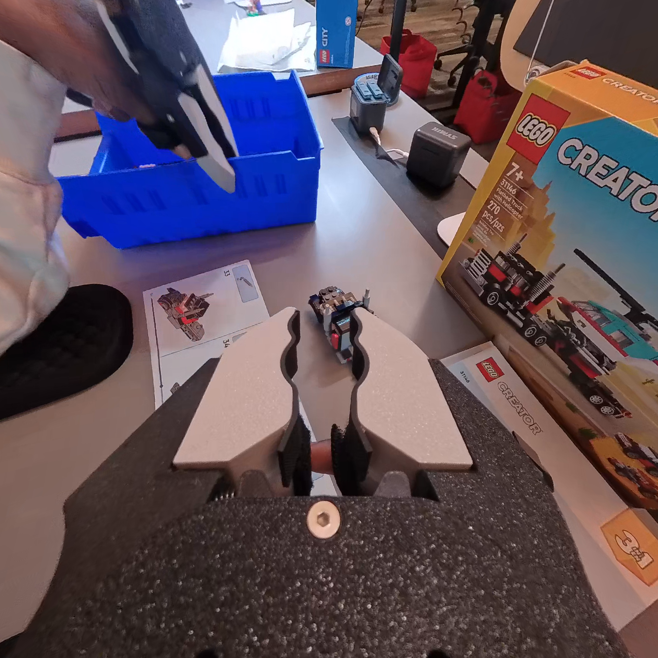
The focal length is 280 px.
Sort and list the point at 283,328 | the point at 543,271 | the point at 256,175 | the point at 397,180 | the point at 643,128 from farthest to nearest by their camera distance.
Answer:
1. the point at 397,180
2. the point at 256,175
3. the point at 543,271
4. the point at 643,128
5. the point at 283,328

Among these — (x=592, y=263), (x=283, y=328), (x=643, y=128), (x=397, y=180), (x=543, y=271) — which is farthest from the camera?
(x=397, y=180)

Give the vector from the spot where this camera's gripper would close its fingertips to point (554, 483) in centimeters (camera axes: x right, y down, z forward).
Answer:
(18.5, 13.4, 7.9)

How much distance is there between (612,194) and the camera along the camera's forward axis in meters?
0.16

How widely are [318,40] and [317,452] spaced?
2.387 feet

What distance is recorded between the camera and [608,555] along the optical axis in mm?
201

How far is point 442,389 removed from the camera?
0.274 ft

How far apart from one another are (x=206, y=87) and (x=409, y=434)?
33.2 cm

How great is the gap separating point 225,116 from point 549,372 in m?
0.39

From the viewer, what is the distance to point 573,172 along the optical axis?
169 mm

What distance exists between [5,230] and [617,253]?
0.42 m

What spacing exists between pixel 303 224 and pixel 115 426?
0.31 metres

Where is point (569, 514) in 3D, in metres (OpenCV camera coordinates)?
(0.186, 0.144, 0.213)

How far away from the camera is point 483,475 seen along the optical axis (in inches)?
2.43

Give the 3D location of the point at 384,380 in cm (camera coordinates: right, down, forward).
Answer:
(1.7, 1.6, 8.6)

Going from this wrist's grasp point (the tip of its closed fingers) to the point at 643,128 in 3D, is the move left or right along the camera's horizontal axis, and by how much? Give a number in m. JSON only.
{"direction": "right", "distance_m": 0.159}

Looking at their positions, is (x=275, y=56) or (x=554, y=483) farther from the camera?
(x=275, y=56)

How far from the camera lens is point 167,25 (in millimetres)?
200

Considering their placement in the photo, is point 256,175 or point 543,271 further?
point 256,175

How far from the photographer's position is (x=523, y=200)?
0.20 metres

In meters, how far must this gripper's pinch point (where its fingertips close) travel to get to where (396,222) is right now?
0.29

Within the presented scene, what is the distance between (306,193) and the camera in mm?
336

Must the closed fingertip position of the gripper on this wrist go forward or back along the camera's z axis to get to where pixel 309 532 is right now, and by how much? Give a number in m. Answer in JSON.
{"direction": "back", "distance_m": 0.096}

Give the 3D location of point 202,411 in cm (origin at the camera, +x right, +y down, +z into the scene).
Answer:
(-3.4, 2.2, 7.5)

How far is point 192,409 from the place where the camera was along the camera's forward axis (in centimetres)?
7.6

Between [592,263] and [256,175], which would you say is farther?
[256,175]
